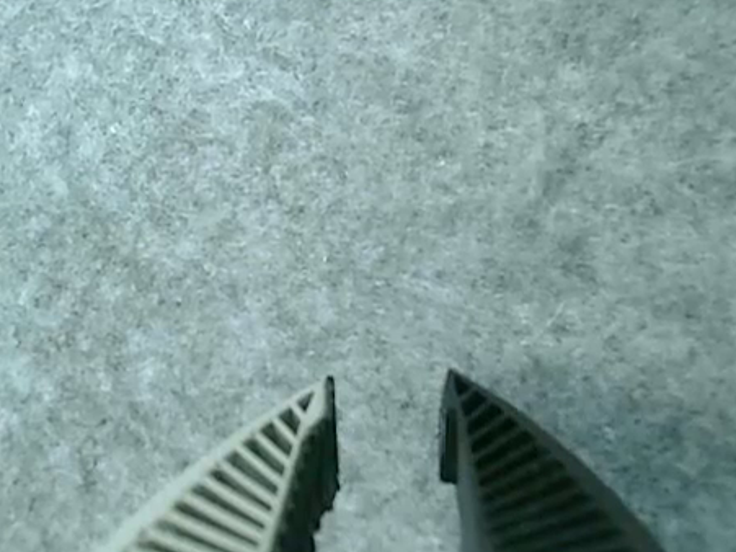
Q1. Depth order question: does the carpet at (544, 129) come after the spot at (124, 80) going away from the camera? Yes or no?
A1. No

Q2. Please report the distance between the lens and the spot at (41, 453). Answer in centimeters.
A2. I'd say 18.3 cm.

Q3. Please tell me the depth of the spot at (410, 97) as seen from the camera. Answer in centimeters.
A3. The depth is 16.6 cm.

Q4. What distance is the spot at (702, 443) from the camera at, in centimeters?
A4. Close to 13.3 cm.

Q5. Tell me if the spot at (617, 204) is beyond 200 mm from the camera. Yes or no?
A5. No

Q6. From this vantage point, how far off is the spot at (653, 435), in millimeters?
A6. Roughly 136 mm.

